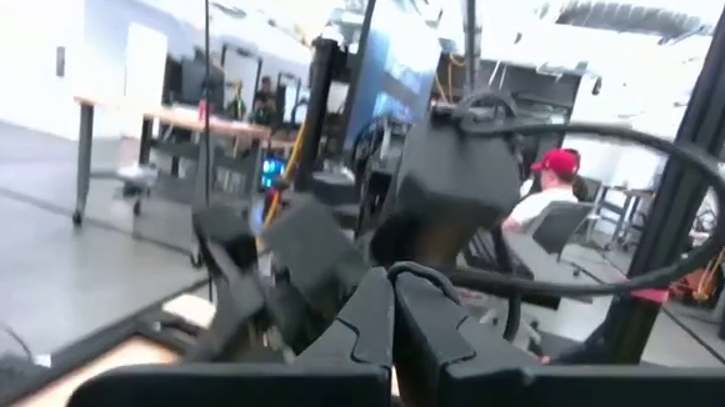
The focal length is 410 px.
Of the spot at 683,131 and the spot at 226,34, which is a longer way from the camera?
spot at 226,34
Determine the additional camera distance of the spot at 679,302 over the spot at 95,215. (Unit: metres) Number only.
0.74
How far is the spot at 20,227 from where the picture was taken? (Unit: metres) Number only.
2.75
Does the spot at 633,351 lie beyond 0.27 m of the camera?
yes
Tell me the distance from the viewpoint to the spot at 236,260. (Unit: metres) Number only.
0.24
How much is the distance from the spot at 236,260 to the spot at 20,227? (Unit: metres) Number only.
3.41
